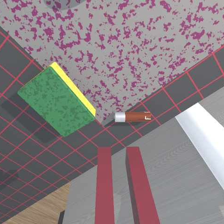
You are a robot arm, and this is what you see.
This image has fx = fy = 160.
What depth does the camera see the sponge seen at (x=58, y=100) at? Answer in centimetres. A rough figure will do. 20
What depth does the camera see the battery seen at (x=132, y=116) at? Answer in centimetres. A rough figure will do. 23
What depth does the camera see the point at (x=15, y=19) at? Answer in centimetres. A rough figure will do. 17
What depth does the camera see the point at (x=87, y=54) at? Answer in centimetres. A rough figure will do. 20
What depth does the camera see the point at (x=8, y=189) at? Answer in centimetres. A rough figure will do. 33
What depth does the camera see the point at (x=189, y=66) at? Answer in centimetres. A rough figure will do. 21
